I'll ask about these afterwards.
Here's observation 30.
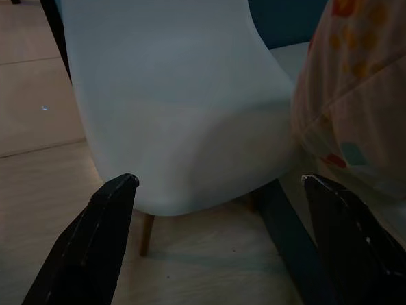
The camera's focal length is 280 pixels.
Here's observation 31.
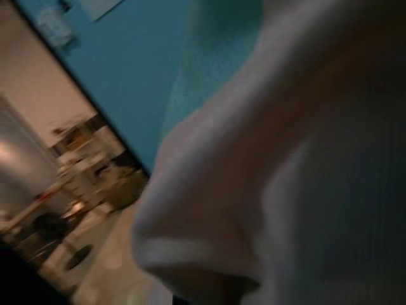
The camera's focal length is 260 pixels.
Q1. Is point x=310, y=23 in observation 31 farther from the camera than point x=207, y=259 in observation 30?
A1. no

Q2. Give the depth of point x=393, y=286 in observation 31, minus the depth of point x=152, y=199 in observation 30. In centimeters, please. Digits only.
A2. -36.7

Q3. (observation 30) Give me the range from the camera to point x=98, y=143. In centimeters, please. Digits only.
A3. 49.0

